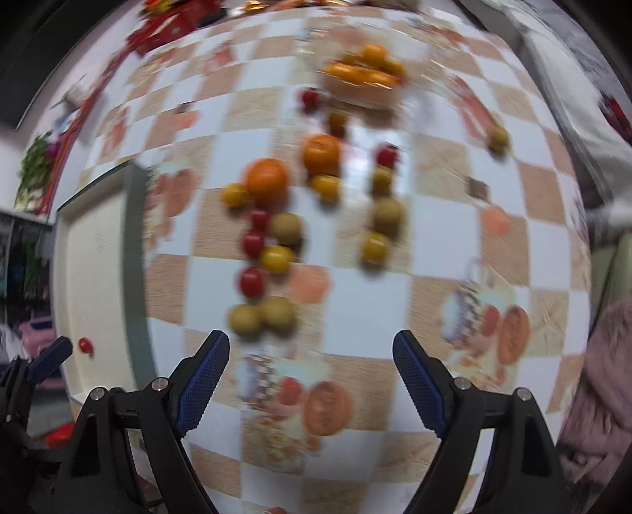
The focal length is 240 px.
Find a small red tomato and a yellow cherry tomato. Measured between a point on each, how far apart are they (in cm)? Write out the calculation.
Small red tomato: pixel (251, 280), depth ≈ 18.7 cm
Yellow cherry tomato: pixel (275, 259), depth ≈ 18.7 cm
Difference in the image plane ≈ 2.5 cm
Depth difference = 18.7 - 18.7 = 0.0 cm
Total distance = √(difference in the image plane² + depth difference²) = √(2.5² + 0.0²) = 2.5 cm
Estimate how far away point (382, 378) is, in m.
0.174
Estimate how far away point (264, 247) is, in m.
0.191
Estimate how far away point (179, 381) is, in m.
0.068
